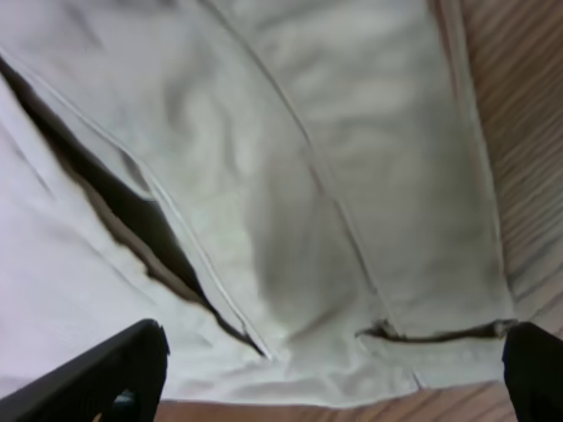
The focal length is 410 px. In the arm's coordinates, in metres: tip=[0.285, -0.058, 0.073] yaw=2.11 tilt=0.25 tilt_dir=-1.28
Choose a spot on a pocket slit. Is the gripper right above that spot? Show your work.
Pocket slit: at (125, 221)
Spot straight below the gripper: (382, 212)
Error right in the picture ≈ -0.129 m
Error up in the picture ≈ -0.019 m
Picture right, in the arm's axes = (cos(yaw), sin(yaw)) = (cos(2.11), sin(2.11)) = (-0.513, 0.858)
Picture up, in the arm's axes = (-sin(yaw), cos(yaw)) = (-0.858, -0.513)
Move = error right × picture right + error up × picture up = -0.129 × (-0.513, 0.858) + (-0.019) × (-0.858, -0.513) = (0.082, -0.101) m
New position = tip + move = (0.285, -0.058) + (0.082, -0.101) = (0.367, -0.159) m
Length of the move = √(0.082² + (-0.101)²) = 0.130 m
Lined up (within 0.02 m)? 0.130 ≥ 0.02, so no
